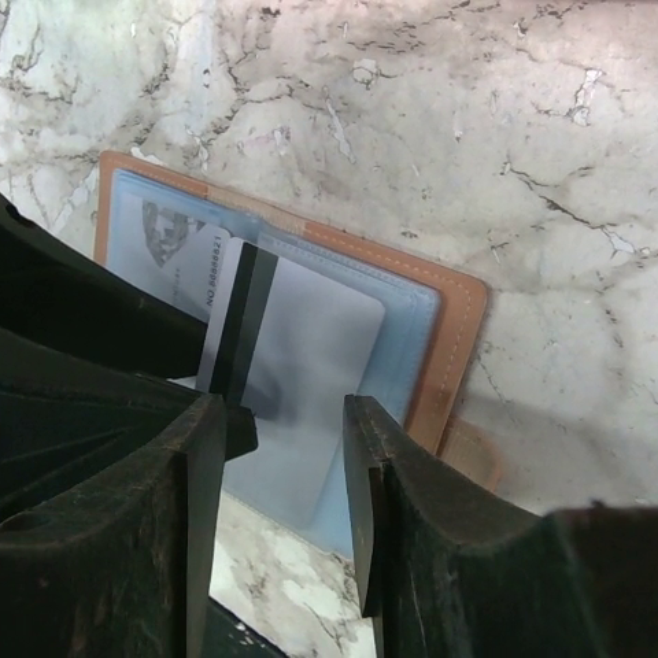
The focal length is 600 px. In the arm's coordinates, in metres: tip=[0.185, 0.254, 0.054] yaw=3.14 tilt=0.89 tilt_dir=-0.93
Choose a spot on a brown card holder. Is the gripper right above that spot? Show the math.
Brown card holder: at (459, 288)
Where the gripper would land: (356, 376)
Error right in the image ≈ 0.028 m
Error up in the image ≈ 0.027 m
Image right, in the arm's axes = (cos(yaw), sin(yaw)) = (cos(3.14), sin(3.14)) = (-1.000, 0.002)
Image up, in the arm's axes = (-sin(yaw), cos(yaw)) = (-0.002, -1.000)
Move = error right · image right + error up · image up = 0.028 · (-1.000, 0.002) + 0.027 · (-0.002, -1.000) = (-0.028, -0.027) m
Target = tip + move = (0.185, 0.254) + (-0.028, -0.027) = (0.157, 0.227) m
Distance to move = √((-0.028)² + (-0.027)²) = 0.039 m
Lined up (within 0.02 m)? 0.039 ≥ 0.02, so no
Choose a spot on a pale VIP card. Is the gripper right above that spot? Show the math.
Pale VIP card: at (165, 247)
Where the gripper would land: (356, 376)
Error right in the image ≈ -0.082 m
Error up in the image ≈ 0.035 m
Image right, in the arm's axes = (cos(yaw), sin(yaw)) = (cos(3.14), sin(3.14)) = (-1.000, 0.002)
Image up, in the arm's axes = (-sin(yaw), cos(yaw)) = (-0.002, -1.000)
Move = error right · image right + error up · image up = -0.082 · (-1.000, 0.002) + 0.035 · (-0.002, -1.000) = (0.082, -0.035) m
Target = tip + move = (0.185, 0.254) + (0.082, -0.035) = (0.267, 0.219) m
Distance to move = √(0.082² + (-0.035)²) = 0.089 m
Lined up (within 0.02 m)? 0.089 ≥ 0.02, so no
